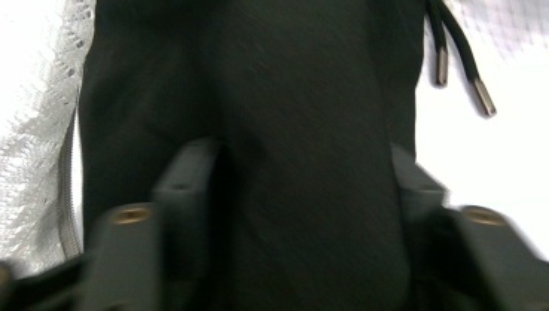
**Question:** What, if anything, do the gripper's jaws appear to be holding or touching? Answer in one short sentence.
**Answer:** The jaws appear to be around a piece of dark fabric.

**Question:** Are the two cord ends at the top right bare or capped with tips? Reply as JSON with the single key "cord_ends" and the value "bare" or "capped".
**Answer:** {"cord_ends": "capped"}

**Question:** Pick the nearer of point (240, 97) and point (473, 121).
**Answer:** point (240, 97)

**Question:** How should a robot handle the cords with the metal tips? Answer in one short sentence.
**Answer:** Move them gently and keep them clear of the jaws so they don't snag or get pulled.

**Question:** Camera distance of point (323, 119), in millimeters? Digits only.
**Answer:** 77

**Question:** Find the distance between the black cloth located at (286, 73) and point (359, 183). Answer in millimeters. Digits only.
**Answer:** 31

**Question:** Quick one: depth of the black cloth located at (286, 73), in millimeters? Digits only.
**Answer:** 78

